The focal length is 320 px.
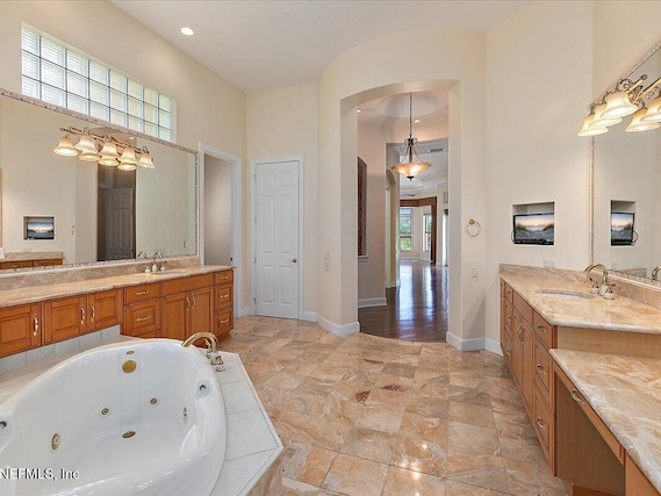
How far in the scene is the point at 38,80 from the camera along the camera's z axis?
2623mm

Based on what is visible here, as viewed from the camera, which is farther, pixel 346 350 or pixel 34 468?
pixel 346 350

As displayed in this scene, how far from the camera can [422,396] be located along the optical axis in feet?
8.62

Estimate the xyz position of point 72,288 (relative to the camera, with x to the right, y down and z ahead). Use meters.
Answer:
(-1.99, 0.31, 2.43)

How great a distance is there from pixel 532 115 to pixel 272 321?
13.4ft

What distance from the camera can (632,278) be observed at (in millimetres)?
2232

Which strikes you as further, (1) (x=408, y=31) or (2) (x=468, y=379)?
(1) (x=408, y=31)

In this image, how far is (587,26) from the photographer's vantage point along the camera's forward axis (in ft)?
9.25

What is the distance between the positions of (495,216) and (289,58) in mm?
3239

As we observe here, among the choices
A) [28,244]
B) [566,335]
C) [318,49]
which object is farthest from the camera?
[318,49]

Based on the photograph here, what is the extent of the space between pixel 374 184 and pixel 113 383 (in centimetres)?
535

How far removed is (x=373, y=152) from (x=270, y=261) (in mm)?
3044

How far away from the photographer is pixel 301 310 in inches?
195

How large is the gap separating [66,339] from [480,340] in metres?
3.89

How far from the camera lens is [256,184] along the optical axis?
16.9ft

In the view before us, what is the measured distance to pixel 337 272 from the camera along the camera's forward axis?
169 inches

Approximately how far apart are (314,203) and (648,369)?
397 centimetres

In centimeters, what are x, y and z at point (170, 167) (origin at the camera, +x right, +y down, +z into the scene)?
(-196, -98, 388)

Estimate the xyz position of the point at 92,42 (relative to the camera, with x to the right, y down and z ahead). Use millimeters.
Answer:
(-2240, -1930, 2964)

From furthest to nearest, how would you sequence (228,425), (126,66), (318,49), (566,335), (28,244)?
(318,49) > (126,66) > (28,244) > (566,335) > (228,425)

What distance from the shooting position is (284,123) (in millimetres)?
5007

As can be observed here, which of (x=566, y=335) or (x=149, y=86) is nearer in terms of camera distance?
(x=566, y=335)

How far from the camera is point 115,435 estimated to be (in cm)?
191
